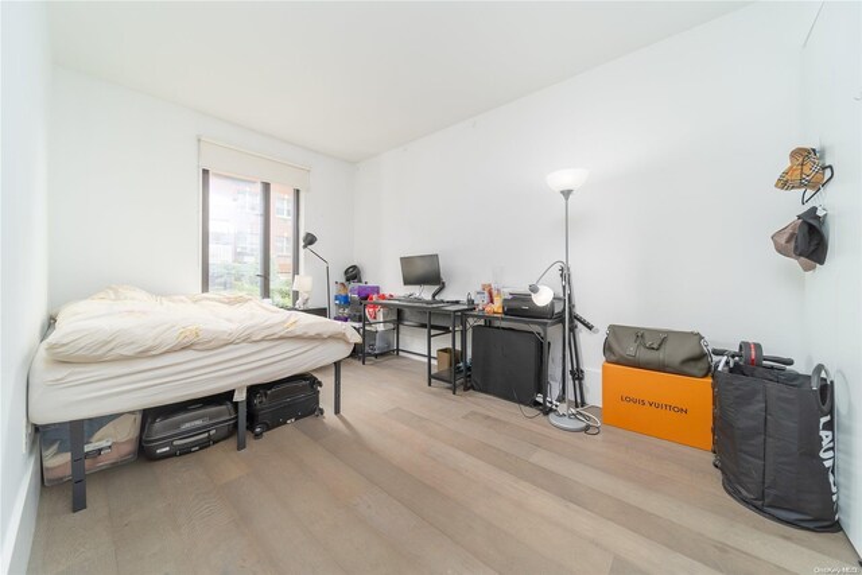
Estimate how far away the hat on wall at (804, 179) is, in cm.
154.3
